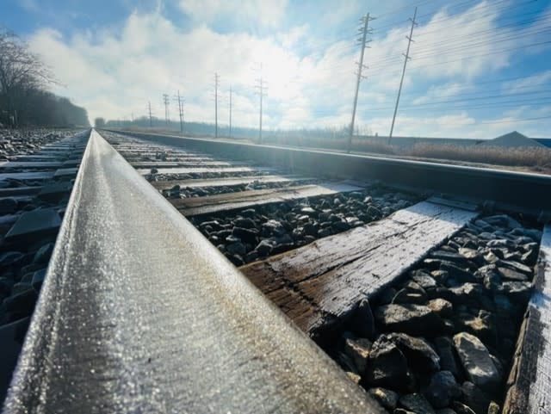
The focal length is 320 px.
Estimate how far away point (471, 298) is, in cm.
124.7
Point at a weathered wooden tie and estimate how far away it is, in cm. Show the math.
Pixel: (352, 263)
Edge pixels: (269, 298), (474, 212)
Apparent size = sqrt((474 - 269)**2 + (298 - 212)**2) = 222 px
Real size ~ 95.0 cm
Depth = focal length * real size / apparent size = 320 * 95.0 / 222 = 136.9 cm
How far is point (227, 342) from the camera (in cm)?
69.8
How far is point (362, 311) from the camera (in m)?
1.09
